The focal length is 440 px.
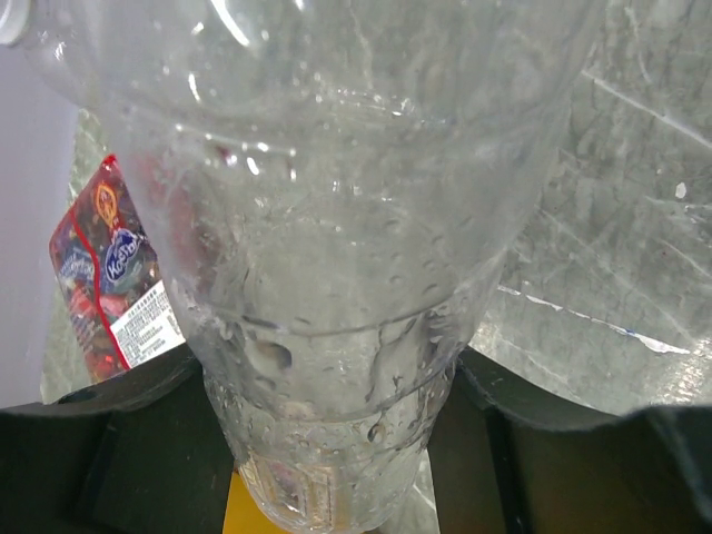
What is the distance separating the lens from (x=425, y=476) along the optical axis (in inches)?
12.53

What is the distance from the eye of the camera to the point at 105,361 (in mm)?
403

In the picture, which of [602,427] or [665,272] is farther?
[665,272]

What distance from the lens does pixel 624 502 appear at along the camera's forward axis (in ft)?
0.132

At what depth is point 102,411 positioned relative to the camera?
0.065 metres

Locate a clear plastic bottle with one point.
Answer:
(334, 278)

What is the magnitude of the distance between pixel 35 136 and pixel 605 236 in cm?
56.8

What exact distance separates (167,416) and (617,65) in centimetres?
29.2

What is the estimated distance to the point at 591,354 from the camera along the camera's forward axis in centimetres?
26.4

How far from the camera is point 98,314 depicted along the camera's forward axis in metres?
0.401

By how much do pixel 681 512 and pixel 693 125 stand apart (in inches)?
10.85

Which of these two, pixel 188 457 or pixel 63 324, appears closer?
pixel 188 457

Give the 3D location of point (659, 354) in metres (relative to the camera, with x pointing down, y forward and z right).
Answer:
(0.049, 0.248, 0.175)

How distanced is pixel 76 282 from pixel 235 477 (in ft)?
0.804

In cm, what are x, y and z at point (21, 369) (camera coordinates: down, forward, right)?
(12.8, 55.0, -42.5)

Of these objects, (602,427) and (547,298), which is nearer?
(602,427)

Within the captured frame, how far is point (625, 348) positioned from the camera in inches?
10.06

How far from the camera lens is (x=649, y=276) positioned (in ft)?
0.815
